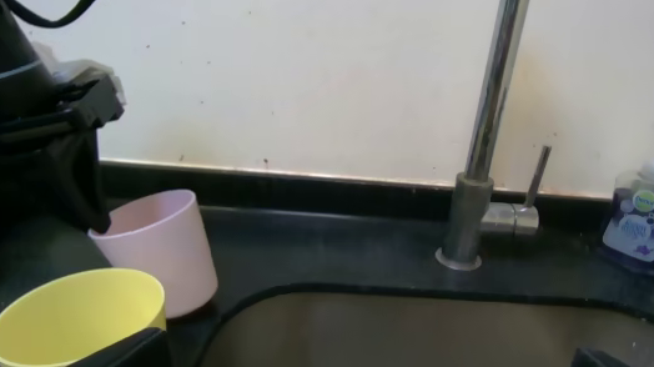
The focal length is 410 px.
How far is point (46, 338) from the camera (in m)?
0.230
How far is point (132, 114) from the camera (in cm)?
47.1
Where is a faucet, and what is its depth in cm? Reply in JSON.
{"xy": [477, 216], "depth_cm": 39.7}
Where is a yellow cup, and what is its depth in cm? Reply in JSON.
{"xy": [97, 305], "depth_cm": 25.3}
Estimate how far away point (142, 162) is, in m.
0.493
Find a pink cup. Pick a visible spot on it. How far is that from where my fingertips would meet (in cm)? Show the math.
Where the fingertips would meet: at (370, 361), depth ≈ 9.7 cm
Pink cup: at (152, 242), depth ≈ 28.4 cm
Forward = object depth - fingertip depth = 28.4 - 9.7 = 18.7 cm
Right of the fingertips ≈ -15.1 cm
Down from the fingertips ≈ -1.6 cm
Total distance = √(forward² + right² + down²) = √(18.7² + (-15.1)² + (-1.6)²) = 24.1 cm
